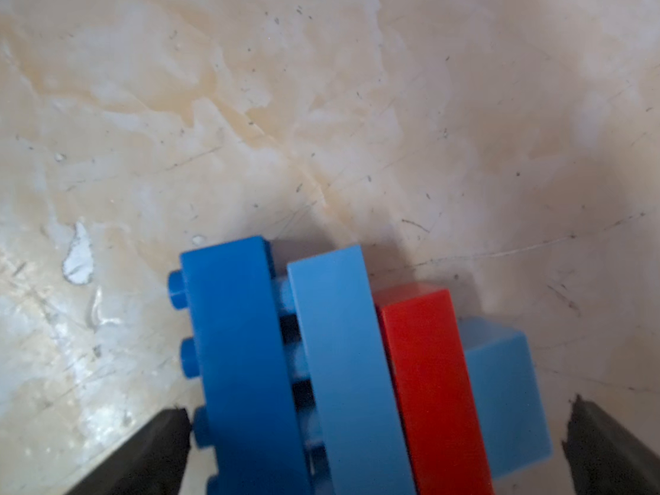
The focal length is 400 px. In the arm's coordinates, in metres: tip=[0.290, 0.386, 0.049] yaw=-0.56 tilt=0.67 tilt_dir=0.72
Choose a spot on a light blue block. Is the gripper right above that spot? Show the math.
Light blue block: at (342, 385)
Going straight down, the gripper lands at: (372, 435)
Error right in the image ≈ -0.008 m
Error up in the image ≈ 0.011 m
Image right, in the arm's axes = (cos(yaw), sin(yaw)) = (cos(-0.56), sin(-0.56)) = (0.847, -0.531)
Image up, in the arm's axes = (-sin(yaw), cos(yaw)) = (0.531, 0.847)
Move = error right * image right + error up * image up = -0.008 * (0.847, -0.531) + 0.011 * (0.531, 0.847) = (-0.001, 0.014) m
Target = tip + move = (0.290, 0.386) + (-0.001, 0.014) = (0.289, 0.400) m
Length of the move = sqrt((-0.001)^2 + 0.014^2) = 0.014 m
Lined up (within 0.02 m)? 0.014 < 0.02, so yes
